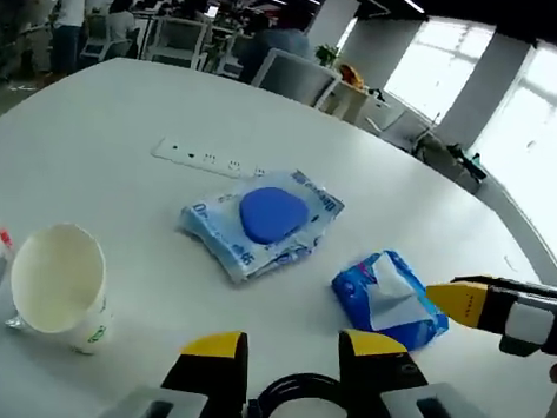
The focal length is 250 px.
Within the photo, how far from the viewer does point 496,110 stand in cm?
179.1

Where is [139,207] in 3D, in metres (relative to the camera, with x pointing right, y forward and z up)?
(-0.167, 0.265, 0.003)

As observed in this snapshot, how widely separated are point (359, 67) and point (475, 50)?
255.8cm

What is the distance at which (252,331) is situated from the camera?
21.2 cm

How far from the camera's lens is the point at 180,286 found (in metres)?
0.218

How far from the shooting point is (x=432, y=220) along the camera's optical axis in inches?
22.32

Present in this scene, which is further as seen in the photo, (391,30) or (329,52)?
(391,30)

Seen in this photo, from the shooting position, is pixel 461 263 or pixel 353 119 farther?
pixel 353 119

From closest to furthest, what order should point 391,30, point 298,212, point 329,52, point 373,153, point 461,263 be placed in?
point 298,212 < point 461,263 < point 373,153 < point 329,52 < point 391,30

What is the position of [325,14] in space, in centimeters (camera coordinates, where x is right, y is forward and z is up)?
(81.4, 371.8, 383.4)

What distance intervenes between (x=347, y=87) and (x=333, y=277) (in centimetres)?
318.8

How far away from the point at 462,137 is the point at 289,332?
10.219 feet

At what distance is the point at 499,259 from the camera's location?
2.019 feet

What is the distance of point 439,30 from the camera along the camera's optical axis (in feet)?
8.649

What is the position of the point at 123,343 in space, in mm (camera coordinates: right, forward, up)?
(-133, 155, -109)

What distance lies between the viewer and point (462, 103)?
7.424ft

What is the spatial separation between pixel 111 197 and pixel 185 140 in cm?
18.5

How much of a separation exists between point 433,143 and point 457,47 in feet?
6.163

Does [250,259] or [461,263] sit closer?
[250,259]

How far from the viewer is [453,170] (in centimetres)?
197.0

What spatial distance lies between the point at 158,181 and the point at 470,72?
3688mm

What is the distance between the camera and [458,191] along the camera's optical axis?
101.4 centimetres

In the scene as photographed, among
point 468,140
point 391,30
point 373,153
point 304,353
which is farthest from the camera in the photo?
point 391,30
